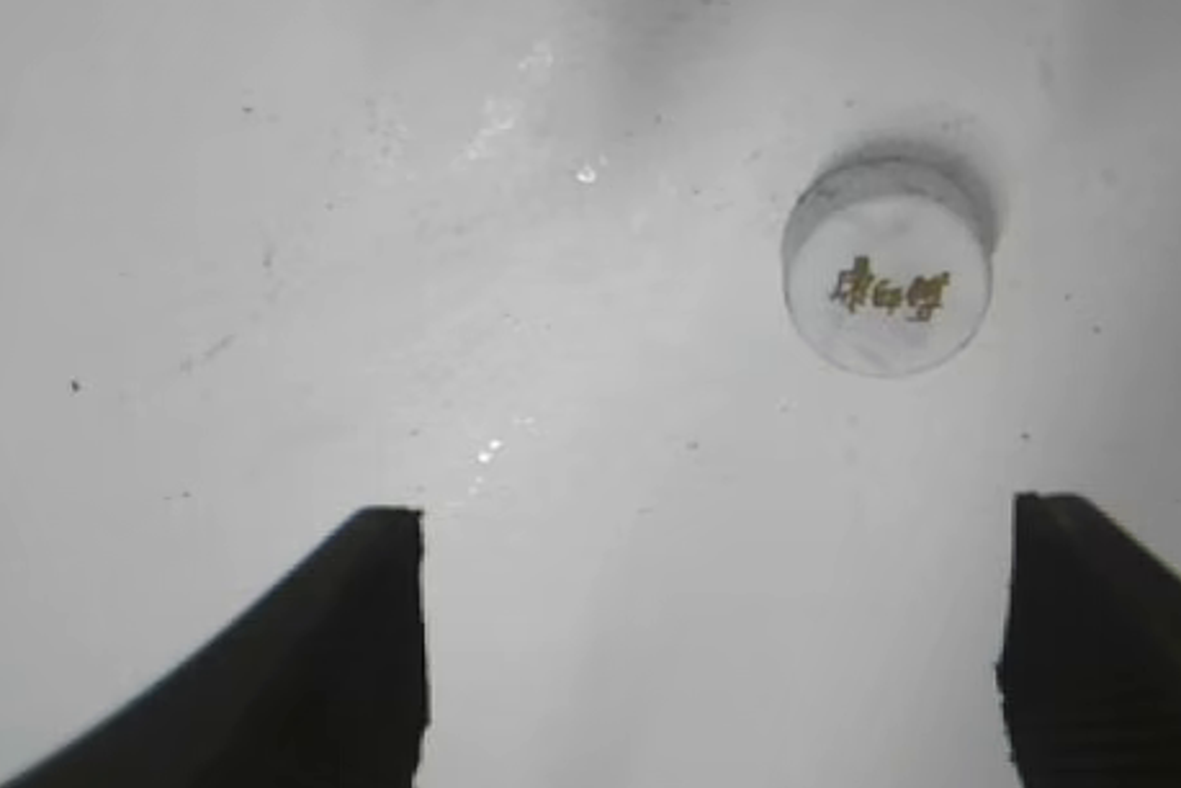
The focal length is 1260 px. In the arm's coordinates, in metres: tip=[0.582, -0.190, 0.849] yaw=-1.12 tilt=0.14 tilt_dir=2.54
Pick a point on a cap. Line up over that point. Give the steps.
Cap: pixel (888, 263)
Going straight down, the gripper lands at: (770, 268)
Offset right in the picture ≈ 0.016 m
Offset up in the picture ≈ 0.007 m
Picture right, in the arm's axes = (cos(yaw), sin(yaw)) = (cos(-1.12), sin(-1.12)) = (0.436, -0.900)
Picture up, in the arm's axes = (-sin(yaw), cos(yaw)) = (0.900, 0.436)
Move = offset right × picture right + offset up × picture up = 0.016 × (0.436, -0.900) + 0.007 × (0.900, 0.436) = (0.013, -0.011) m
Target = tip + move = (0.582, -0.190) + (0.013, -0.011) = (0.595, -0.201) m
Length of the move = √(0.013² + (-0.011)²) = 0.017 m
Lined up before moving (within 0.02 m)? 0.017 < 0.02, so yes
